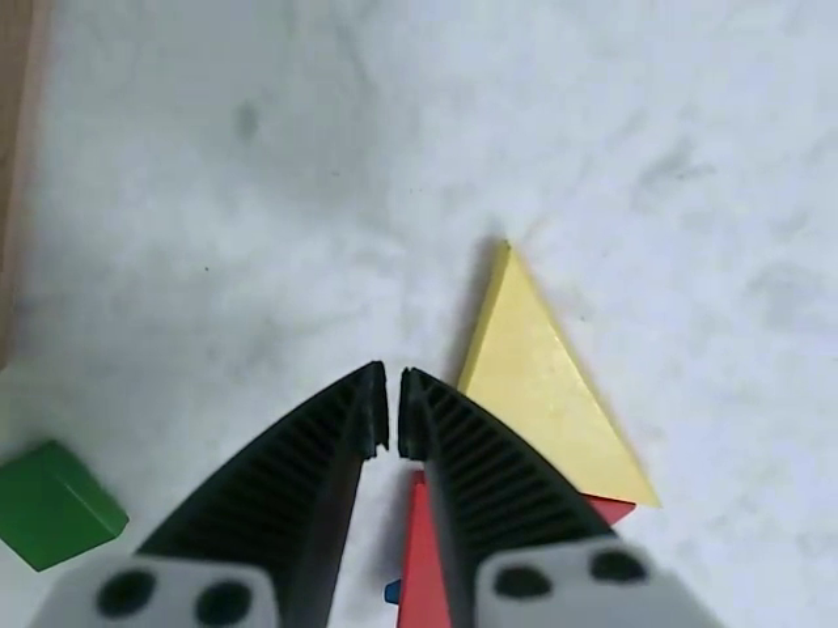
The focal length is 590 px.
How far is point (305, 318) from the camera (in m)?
0.157
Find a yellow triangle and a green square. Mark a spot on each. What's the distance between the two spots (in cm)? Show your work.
Yellow triangle: at (545, 385), depth ≈ 15.5 cm
Green square: at (51, 503), depth ≈ 17.5 cm
Offset in the image plane ≈ 14.7 cm
Depth offset = 17.5 − 15.5 = 2.0 cm
Straight-line distance = √(offset in the image plane² + depth offset²) = √(14.7² + 2.0²) = 14.8 cm
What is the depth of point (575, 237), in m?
0.147
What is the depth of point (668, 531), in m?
0.186
